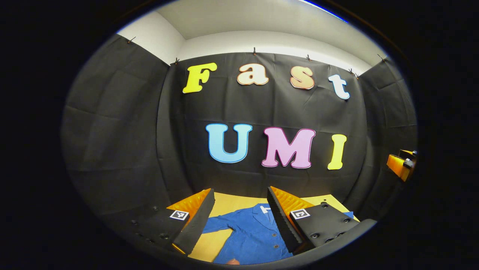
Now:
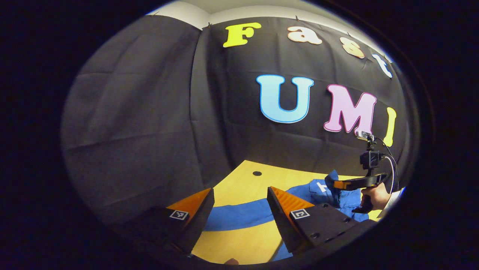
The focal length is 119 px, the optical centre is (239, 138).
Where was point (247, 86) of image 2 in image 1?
[199, 133]
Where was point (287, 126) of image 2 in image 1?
[232, 164]
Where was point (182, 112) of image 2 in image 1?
[152, 151]
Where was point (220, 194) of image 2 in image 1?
hidden
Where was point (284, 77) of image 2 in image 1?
[228, 125]
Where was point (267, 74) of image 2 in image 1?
[214, 123]
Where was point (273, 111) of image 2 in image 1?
[219, 154]
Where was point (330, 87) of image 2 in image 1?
[266, 130]
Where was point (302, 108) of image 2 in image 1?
[242, 150]
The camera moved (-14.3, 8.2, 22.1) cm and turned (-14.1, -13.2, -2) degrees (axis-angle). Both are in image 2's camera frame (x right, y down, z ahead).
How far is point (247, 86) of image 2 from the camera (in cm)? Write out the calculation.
Same point in image 1: (199, 133)
Lens distortion: too large to triangulate
Depth ~ 66.4 cm
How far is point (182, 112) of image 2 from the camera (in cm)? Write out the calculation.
Same point in image 1: (152, 151)
Lens distortion: too large to triangulate
Depth ~ 70.4 cm
